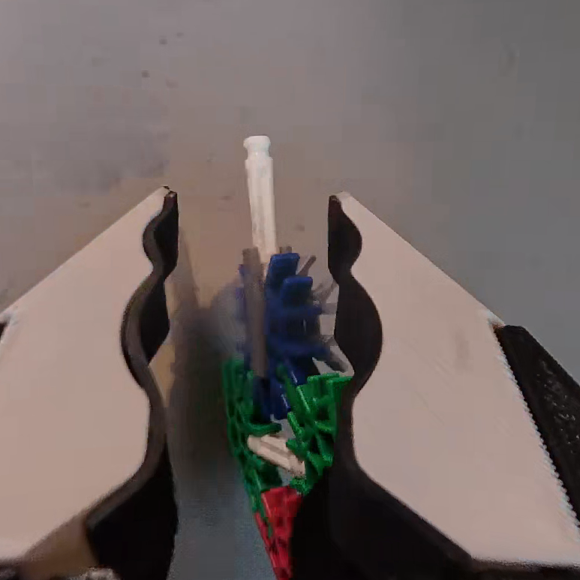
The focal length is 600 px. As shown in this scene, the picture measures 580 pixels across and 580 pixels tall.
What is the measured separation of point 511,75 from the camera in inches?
9.23

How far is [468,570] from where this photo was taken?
65mm

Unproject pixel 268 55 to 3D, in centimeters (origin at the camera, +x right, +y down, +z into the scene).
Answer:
(-0.8, -7.7, 19.4)

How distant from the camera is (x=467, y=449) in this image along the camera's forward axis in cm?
7.7

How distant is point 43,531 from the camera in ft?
0.212

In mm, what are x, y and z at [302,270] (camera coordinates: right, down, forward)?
(3, -6, 180)

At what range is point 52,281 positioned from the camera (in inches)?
4.04

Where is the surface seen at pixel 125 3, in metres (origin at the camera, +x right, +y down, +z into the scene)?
(-0.051, -0.088, 0.178)

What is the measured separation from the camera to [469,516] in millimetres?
69

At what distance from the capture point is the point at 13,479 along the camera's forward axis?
2.76 inches

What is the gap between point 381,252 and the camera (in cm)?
11.3

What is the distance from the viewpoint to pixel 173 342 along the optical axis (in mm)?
162
